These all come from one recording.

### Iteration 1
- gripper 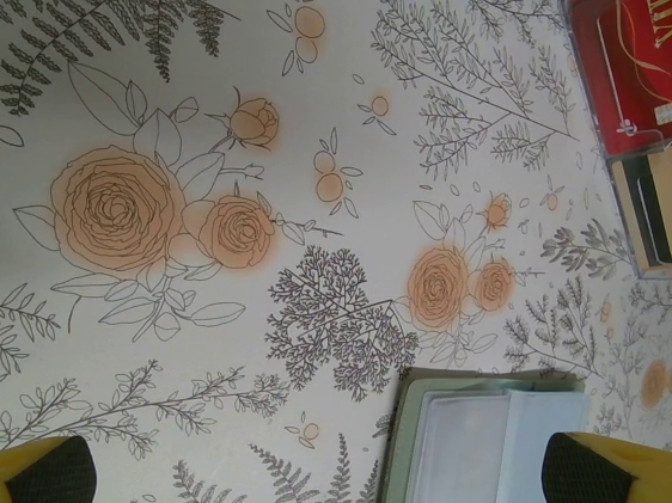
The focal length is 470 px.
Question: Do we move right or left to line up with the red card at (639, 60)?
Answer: right


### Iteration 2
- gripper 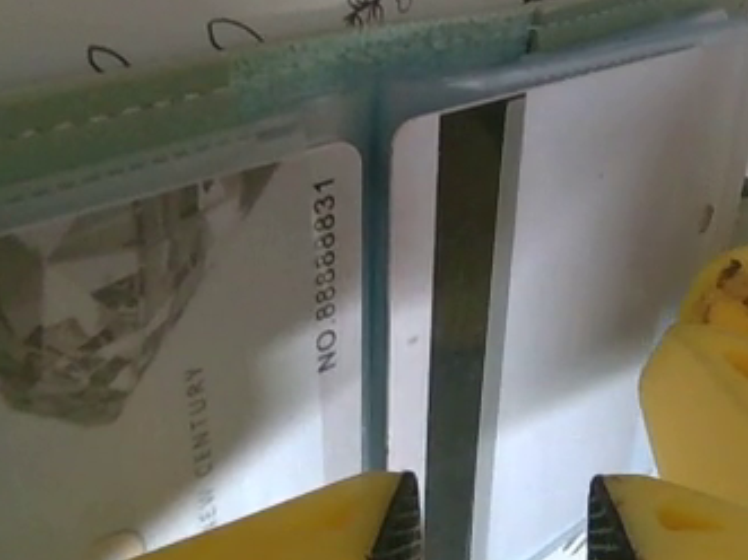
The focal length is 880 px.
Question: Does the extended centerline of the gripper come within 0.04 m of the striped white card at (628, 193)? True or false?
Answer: True.


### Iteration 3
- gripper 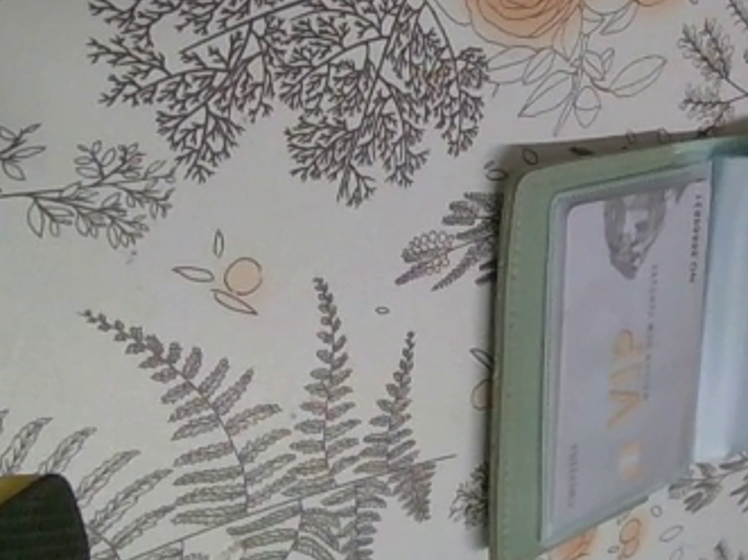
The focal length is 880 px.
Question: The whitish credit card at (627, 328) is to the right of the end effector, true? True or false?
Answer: True.


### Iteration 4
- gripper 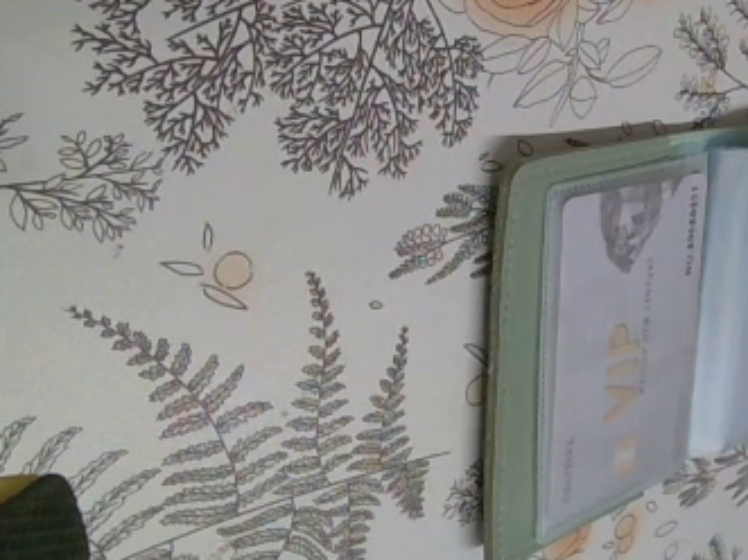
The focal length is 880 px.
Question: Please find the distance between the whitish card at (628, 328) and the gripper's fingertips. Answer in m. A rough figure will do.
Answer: 0.14


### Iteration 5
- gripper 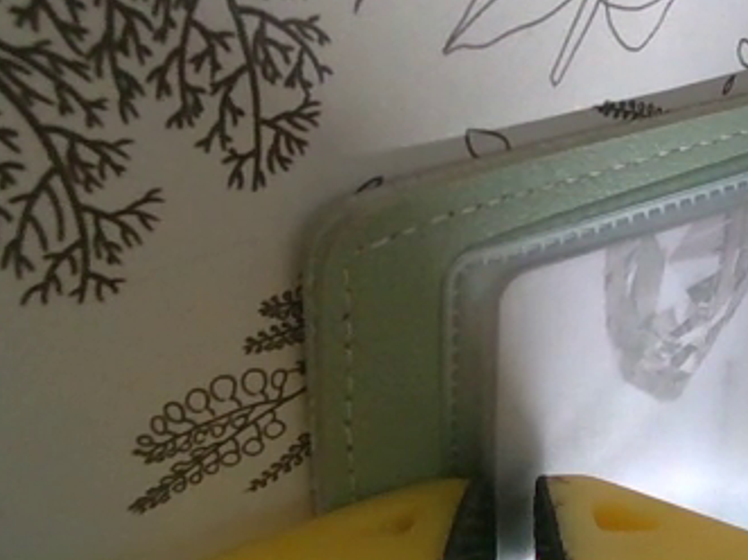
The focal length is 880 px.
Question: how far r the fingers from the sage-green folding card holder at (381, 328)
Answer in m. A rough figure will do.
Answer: 0.03


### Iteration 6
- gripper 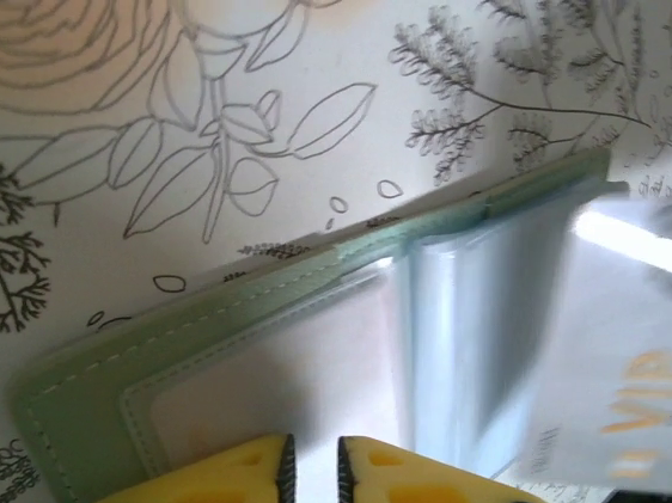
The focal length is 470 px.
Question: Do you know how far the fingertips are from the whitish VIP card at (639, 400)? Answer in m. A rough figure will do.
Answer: 0.08

